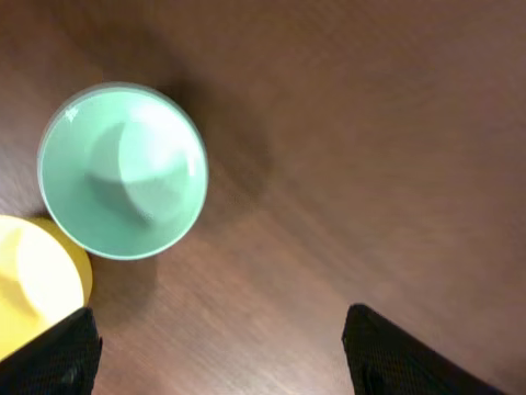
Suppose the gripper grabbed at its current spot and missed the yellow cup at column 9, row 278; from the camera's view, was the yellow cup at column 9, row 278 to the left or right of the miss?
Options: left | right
left

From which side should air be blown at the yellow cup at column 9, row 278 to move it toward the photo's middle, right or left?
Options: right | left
left

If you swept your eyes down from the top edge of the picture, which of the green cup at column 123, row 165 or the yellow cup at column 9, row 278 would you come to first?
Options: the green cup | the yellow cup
the green cup

